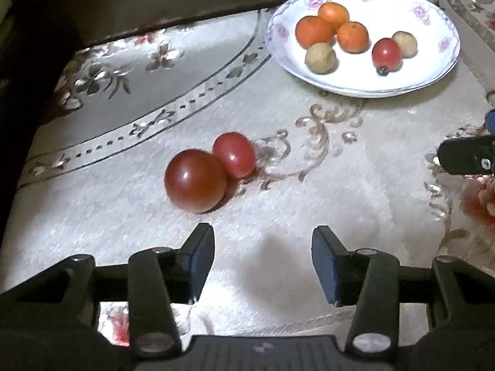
[request] If the robot kept only the left half of the image, would the white plate near (387, 10) still be visible?
[reply] no
[request] If you pull the white plate near (387, 10) toward the centre of the photo, on which side of it are you, left or right?
[reply] left
